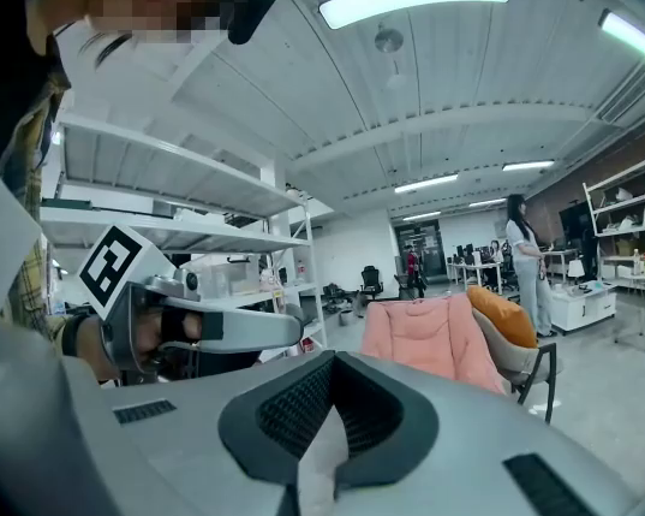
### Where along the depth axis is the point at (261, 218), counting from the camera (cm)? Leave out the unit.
205.9

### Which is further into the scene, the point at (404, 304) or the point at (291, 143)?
point at (291, 143)

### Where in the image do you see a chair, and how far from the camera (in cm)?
(425, 332), 90.0cm

